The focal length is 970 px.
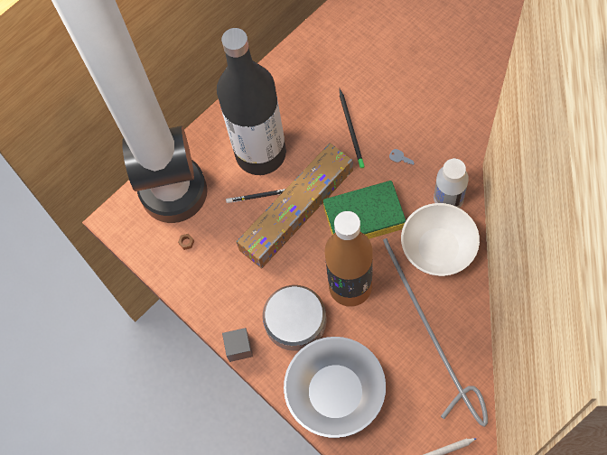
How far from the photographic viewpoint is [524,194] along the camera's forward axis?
1026 millimetres

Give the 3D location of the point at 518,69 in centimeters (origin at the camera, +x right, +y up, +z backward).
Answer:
(23.7, 17.4, -106.2)

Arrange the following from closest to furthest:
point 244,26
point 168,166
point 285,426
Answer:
1. point 168,166
2. point 244,26
3. point 285,426

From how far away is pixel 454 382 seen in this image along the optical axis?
4.185 ft

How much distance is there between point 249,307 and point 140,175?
235 millimetres

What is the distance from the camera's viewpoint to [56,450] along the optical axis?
7.026 feet

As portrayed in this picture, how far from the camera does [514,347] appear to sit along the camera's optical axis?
109.8 cm

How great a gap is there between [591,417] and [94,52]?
1.960ft

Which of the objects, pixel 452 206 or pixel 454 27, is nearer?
pixel 452 206

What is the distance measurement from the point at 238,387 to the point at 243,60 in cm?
114.8

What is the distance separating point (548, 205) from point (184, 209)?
24.24 inches

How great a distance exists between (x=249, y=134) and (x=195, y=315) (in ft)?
0.860

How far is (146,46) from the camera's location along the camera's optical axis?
152.7 cm

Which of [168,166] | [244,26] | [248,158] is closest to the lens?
[168,166]

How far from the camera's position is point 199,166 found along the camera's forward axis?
1388 millimetres

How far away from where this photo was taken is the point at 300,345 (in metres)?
1.282

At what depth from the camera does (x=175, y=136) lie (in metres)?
1.273

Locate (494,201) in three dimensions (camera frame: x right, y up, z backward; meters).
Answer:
(0.251, 0.034, -1.267)

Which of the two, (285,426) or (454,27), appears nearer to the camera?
(454,27)

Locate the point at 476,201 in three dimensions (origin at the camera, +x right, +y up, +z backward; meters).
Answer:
(0.246, 0.037, -1.375)

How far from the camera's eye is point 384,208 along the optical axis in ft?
4.423

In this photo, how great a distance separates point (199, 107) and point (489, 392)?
0.806m
